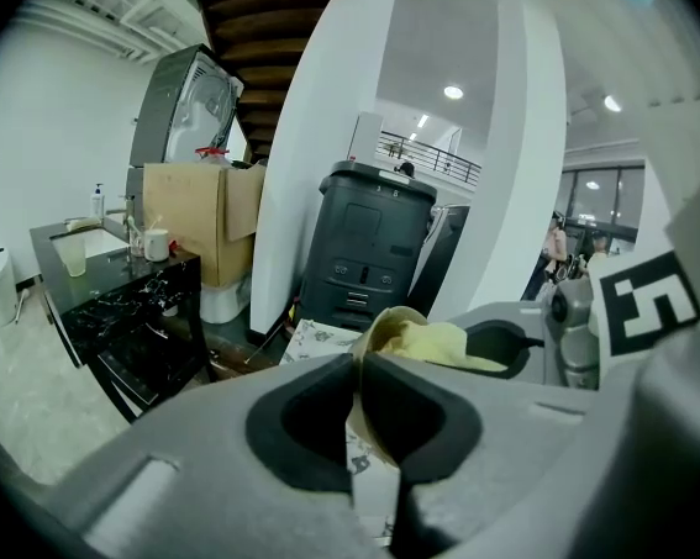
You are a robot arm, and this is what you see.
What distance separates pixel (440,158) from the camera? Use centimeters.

approximately 446.6 cm

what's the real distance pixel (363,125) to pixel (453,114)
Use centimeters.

approximately 428.9 cm

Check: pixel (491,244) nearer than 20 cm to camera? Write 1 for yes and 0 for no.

0

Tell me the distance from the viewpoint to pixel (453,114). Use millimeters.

approximately 3530 mm

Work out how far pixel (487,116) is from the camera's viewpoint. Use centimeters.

approximately 324.2 cm

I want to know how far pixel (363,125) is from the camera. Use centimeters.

approximately 167.4 cm

